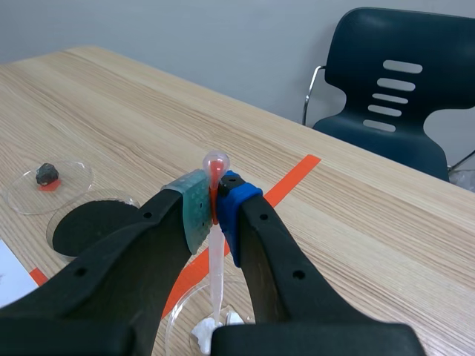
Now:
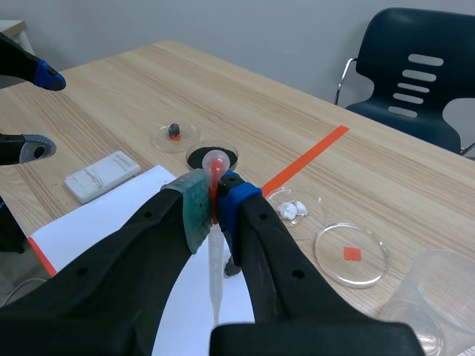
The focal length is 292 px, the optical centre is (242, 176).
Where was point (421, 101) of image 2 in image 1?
[400, 113]
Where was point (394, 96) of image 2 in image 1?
[369, 108]
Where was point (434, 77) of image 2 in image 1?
[413, 86]
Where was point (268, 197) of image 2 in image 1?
[183, 301]
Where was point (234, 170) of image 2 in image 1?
hidden
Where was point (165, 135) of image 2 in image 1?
[33, 182]
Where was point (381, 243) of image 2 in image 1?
out of view
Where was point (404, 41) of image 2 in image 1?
[377, 45]
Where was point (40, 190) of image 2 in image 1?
out of view
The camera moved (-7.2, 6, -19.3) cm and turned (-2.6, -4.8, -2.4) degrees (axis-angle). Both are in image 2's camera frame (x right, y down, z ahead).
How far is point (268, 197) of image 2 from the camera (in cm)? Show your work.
Match in image 1: (183, 301)
Lens distortion: small
Without the rotation = (183, 301) rotated by (2.6, 4.8, 2.4) degrees = (204, 282)
Parallax in y = 282 - 197 = 85 px
Pixels from centre = 282 - 176 = 106 px
Depth = (focal length × move down - pixels from centre × move ahead) / parallax = (292 × 6 - 106 × (-19.3)) / 85 = (1752 - (-2045.8)) / 85 = 3797.8 / 85 = 44.7 cm
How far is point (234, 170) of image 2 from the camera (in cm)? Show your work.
Match in image 1: hidden, so can't triangulate
Estimated depth ≈ 48.9 cm
